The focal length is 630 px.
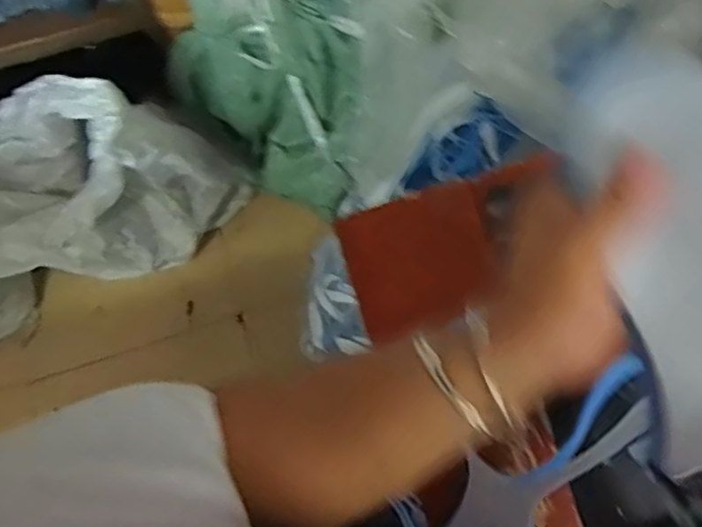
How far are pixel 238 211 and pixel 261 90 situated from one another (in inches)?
16.60

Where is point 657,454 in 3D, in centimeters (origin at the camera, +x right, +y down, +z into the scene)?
(15.7, 9.8, 30.5)

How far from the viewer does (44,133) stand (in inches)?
50.63

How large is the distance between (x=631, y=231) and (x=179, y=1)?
1.025 metres

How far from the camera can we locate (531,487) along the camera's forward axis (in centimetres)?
38.4

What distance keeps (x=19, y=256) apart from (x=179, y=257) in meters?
0.338

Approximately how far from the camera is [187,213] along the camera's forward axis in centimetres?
149.0

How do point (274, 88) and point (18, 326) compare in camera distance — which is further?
point (18, 326)

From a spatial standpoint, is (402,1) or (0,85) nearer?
(402,1)

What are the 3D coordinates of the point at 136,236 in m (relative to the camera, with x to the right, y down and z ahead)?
(-0.454, -0.063, 1.476)

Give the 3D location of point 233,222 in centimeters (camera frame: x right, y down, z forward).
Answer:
(-26.4, -9.8, 154.7)

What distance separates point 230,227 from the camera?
5.076ft

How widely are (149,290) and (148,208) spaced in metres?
0.203

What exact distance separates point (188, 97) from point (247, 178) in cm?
27.9

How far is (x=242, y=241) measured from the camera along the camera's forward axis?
155.2 cm

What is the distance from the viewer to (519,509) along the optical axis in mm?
389

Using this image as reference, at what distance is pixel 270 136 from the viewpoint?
4.187 ft

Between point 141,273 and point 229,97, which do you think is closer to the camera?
point 229,97

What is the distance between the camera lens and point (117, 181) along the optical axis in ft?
3.801

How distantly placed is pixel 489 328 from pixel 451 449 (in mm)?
83

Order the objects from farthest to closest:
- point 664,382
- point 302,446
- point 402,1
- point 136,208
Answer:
point 136,208 → point 402,1 → point 302,446 → point 664,382

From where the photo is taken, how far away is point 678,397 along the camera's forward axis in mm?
283

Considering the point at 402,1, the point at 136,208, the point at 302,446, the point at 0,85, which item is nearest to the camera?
the point at 302,446
